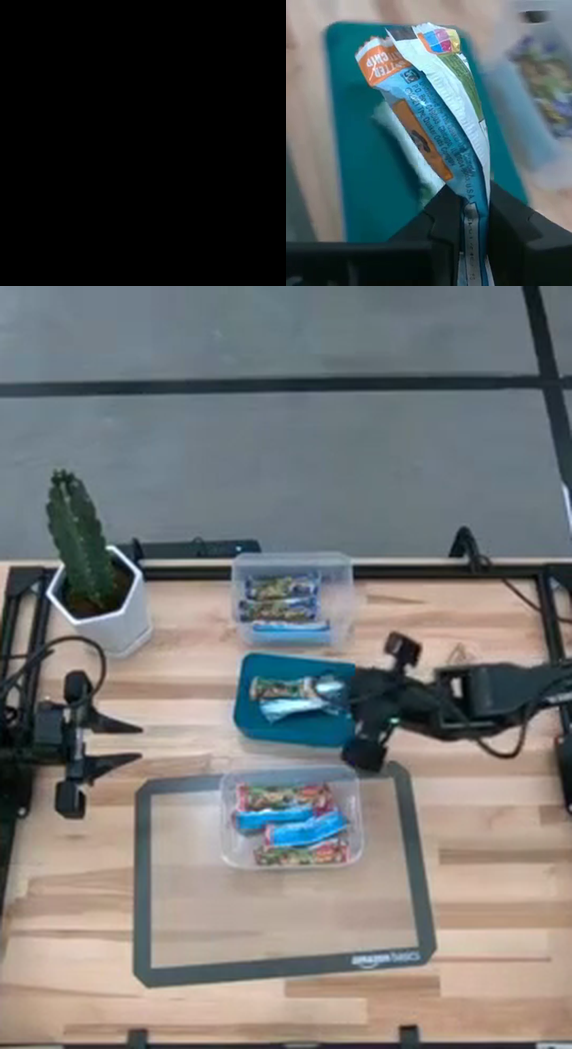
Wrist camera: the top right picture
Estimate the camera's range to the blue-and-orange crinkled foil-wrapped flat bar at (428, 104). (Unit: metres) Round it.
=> 0.08m
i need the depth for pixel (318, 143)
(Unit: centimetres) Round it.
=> 24cm
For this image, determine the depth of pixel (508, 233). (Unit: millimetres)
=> 67mm
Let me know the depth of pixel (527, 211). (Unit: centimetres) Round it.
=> 7cm
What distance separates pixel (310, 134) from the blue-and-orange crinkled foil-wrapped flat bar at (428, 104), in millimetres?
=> 187mm
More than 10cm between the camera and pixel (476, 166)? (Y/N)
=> N
